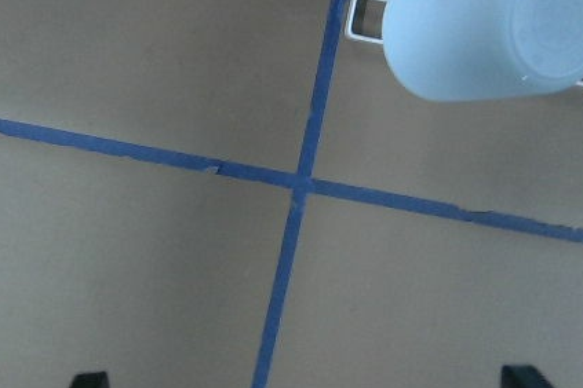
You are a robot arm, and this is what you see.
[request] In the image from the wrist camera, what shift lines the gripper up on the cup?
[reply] 3.2 inches right, 3.8 inches up
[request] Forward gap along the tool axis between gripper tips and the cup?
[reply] 4.4 inches
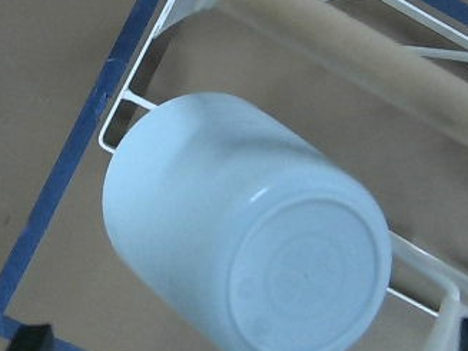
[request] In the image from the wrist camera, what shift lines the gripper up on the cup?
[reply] 0.1 inches right, 0.8 inches up
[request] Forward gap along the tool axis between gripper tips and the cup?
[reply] 0.4 inches
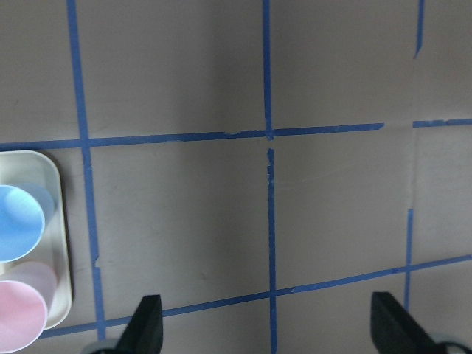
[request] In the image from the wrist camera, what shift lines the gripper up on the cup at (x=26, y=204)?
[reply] 9.3 inches left, 0.3 inches up
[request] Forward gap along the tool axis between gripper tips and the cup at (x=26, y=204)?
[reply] 7.9 inches
